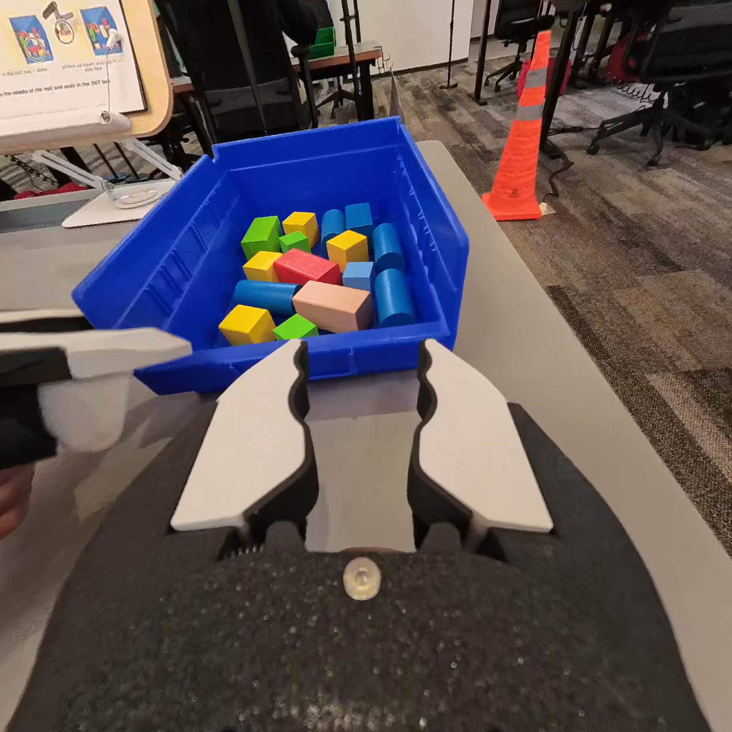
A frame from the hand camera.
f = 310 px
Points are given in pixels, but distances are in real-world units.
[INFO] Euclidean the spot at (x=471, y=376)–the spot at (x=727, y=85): 130.1 in
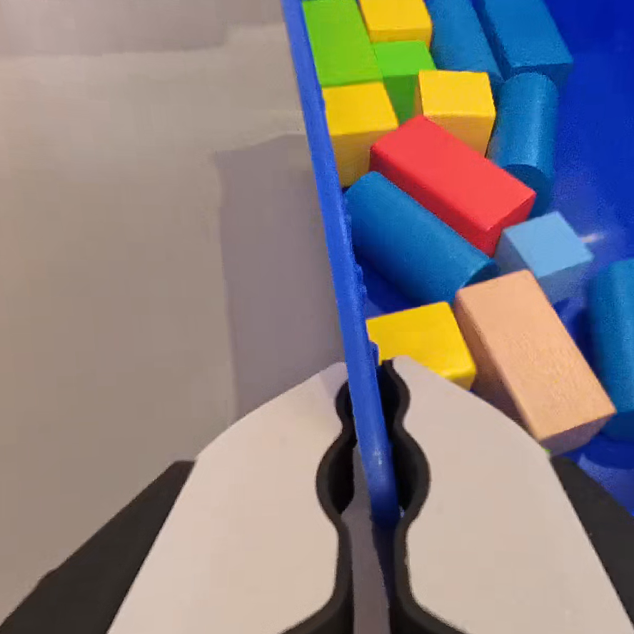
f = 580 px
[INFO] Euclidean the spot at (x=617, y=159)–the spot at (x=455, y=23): 3.9 in
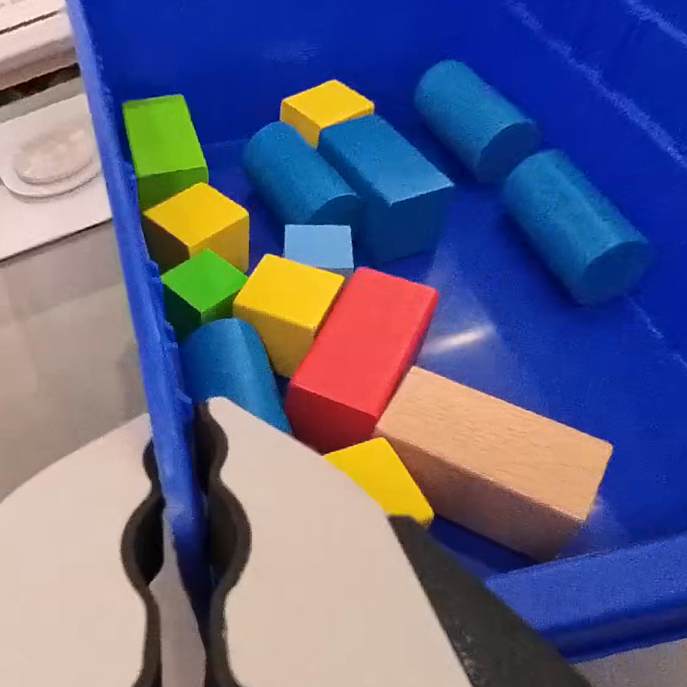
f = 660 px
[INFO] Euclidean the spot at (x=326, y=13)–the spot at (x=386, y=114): 2.3 in
